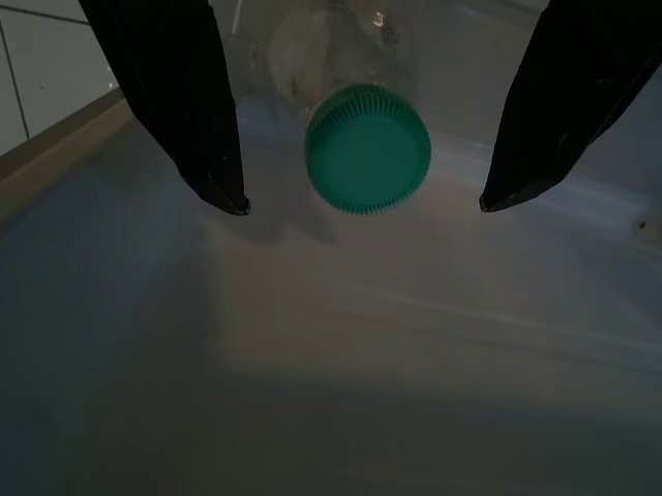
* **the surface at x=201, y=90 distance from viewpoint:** 7.6 cm
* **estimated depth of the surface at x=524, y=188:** 9.2 cm
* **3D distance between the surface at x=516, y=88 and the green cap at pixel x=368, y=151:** 3.6 cm
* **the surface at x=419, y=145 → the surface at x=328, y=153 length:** 2.0 cm
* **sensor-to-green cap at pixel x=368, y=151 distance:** 9.0 cm
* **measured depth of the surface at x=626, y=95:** 6.9 cm
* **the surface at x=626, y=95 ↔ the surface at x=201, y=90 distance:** 7.5 cm
